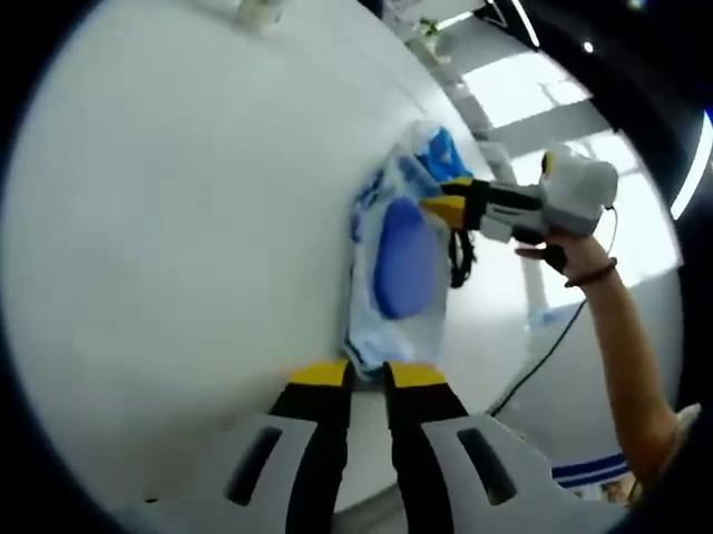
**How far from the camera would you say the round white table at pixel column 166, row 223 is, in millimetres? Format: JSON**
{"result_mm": 74}

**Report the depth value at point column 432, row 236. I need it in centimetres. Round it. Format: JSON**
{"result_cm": 23}

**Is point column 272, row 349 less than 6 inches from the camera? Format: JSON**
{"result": true}

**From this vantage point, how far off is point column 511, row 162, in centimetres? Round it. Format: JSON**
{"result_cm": 221}

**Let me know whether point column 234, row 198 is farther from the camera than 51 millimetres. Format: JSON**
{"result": true}

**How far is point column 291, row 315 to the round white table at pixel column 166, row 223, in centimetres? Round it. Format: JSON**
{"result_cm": 8}

